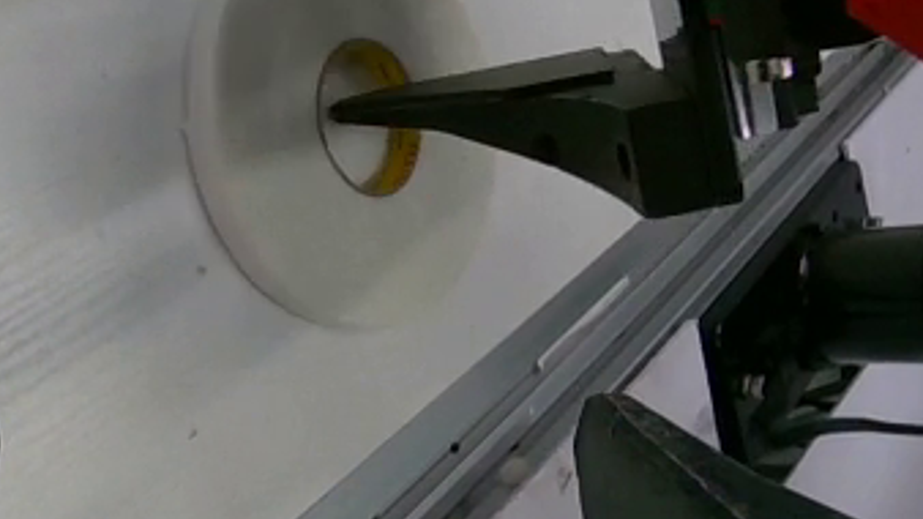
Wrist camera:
How much space is there between your fingertips and the roll?
(a) 13 cm (b) 21 cm
(a) 13 cm

